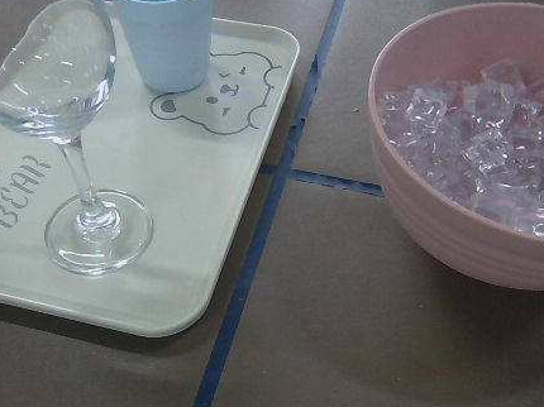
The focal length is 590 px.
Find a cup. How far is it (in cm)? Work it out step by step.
Pixel: (166, 18)
Edges: (125, 37), (210, 37)
Size in pixels = 210 - 125 = 85 px
Real size: about 6.3 cm
Distance = focal length * real size / size in pixels = 590 * 6.3 / 85 = 43.7 cm
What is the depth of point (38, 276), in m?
0.374
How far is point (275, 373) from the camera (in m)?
0.339
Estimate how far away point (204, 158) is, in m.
0.432
